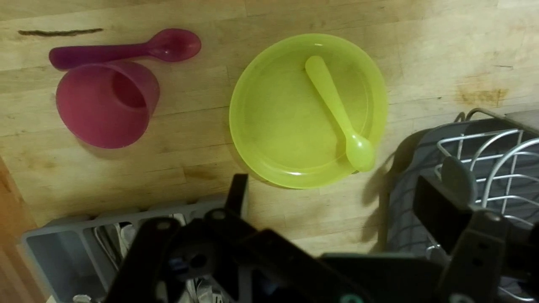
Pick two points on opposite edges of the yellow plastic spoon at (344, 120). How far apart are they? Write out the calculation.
Physical size ≈ 15.5 cm
Opposite edges: (312, 56), (369, 170)
Apparent size = √((369 − 312)² + (170 − 56)²) = 127 px
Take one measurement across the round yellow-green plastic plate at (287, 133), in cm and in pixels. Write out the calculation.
Physical size ≈ 18.3 cm
Opposite edges: (229, 111), (386, 111)
Apparent size = 386 − 229 = 157 px
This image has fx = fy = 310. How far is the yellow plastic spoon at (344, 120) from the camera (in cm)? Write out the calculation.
Depth = focal length × physical size / apparent size = 310 × 15.5 / 127 = 37.8 cm
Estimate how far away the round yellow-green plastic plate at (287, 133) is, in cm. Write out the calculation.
Depth = focal length × physical size / apparent size = 310 × 18.3 / 157 = 36.1 cm
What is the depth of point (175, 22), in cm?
32.1
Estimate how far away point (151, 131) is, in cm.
36.8
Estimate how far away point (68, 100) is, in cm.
27.1
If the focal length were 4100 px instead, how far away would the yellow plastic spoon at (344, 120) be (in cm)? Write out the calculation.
Depth = focal length × physical size / apparent size = 4100 × 15.5 / 127 = 500.4 cm
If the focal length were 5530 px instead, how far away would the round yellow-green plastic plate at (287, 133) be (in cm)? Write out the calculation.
Depth = focal length × physical size / apparent size = 5530 × 18.3 / 157 = 644.6 cm
